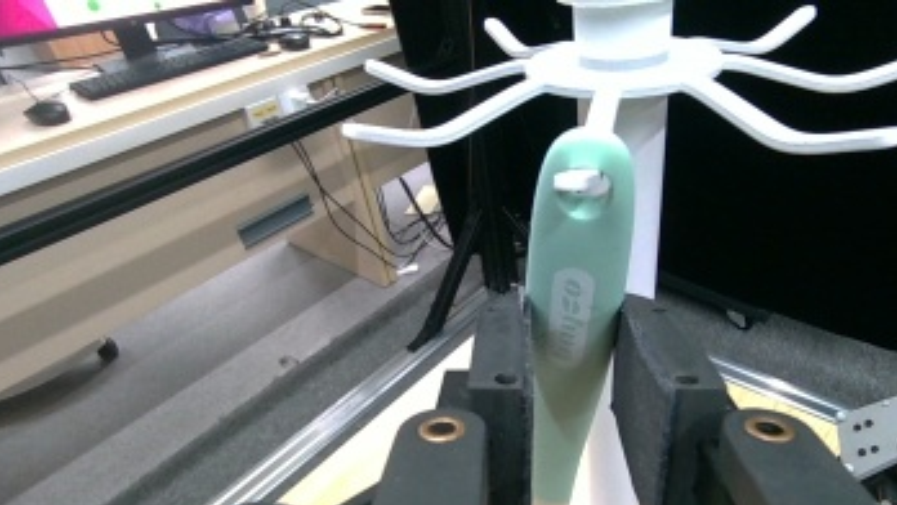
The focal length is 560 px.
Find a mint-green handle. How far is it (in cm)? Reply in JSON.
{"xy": [581, 225], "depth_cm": 9.1}
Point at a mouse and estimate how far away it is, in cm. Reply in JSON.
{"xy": [47, 112], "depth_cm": 109.7}
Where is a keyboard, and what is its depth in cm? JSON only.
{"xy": [140, 73], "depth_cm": 128.4}
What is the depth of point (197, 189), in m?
1.268
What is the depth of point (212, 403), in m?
1.465
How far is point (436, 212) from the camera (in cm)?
208.1
